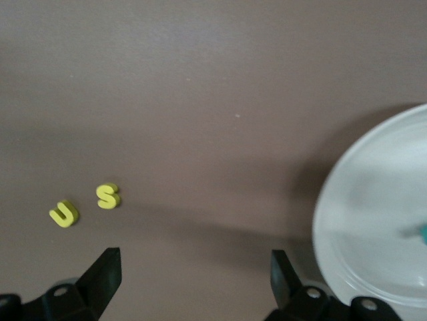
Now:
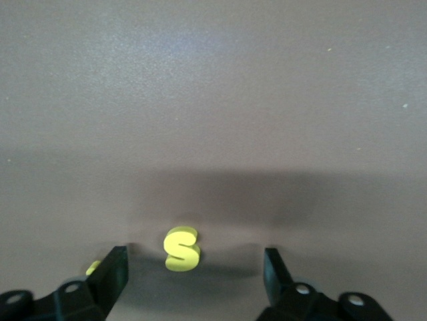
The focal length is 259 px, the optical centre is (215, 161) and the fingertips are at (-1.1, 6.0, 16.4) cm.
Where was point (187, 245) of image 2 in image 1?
[109, 194]
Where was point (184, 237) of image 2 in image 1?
[107, 189]
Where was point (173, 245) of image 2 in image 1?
[101, 193]
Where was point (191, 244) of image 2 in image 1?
[111, 193]
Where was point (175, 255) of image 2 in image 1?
[102, 198]
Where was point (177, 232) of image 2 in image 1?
[103, 185]
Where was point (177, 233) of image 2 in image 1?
[103, 186]
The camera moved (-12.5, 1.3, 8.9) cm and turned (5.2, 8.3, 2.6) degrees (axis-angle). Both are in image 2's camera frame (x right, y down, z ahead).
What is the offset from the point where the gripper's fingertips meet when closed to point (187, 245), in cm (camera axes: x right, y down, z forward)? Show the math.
Match in image 1: (109, 194)
Lens distortion: small
Corrected for the turn = (109, 194) rotated by (-5.2, -8.3, -2.6) degrees = (62, 228)
Shift in x = 62 - 187 = -125 px
Pixels from centre = 62 - 215 = -153 px
Depth = (focal length × move right - pixels from centre × move ahead) / shift = (259 × (-12.5) - (-153) × 8.9) / (-125) = (-3237.5 - (-1361.7)) / (-125) = -1875.8 / (-125) = 15.0 cm
Right of the camera = (x - centre x) × depth / focal length = (187 - 215) × 15.0 / 259 = -1.6 cm
Down from the camera = (y - centre y) × depth / focal length = (245 - 161) × 15.0 / 259 = 4.9 cm
From the fingertips = (right, down, depth) - fingertips = (-1.6, 4.9, 15.0) - (-1.1, 6.0, 16.4) = (-0.5, -1.1, -1.4) cm
Is that point where the fingertips would close? maybe
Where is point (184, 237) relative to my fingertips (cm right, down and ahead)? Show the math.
Match in image 1: (107, 189)
Lens distortion: small
Corrected for the turn = (107, 189) rotated by (-5.2, -8.3, -2.6) degrees = (60, 222)
Shift in x = 60 - 184 = -124 px
Pixels from centre = 60 - 215 = -155 px
Depth = (focal length × move right - pixels from centre × move ahead) / shift = (259 × (-12.5) - (-155) × 8.9) / (-124) = (-3237.5 - (-1379.5)) / (-124) = -1858 / (-124) = 15.0 cm
Right of the camera = (x - centre x) × depth / focal length = (184 - 215) × 15.0 / 259 = -1.8 cm
Down from the camera = (y - centre y) × depth / focal length = (237 - 161) × 15.0 / 259 = 4.4 cm
From the fingertips = (right, down, depth) - fingertips = (-1.8, 4.4, 15.0) - (-1.1, 6.0, 16.4) = (-0.7, -1.6, -1.4) cm
Is that point where the fingertips would close? maybe
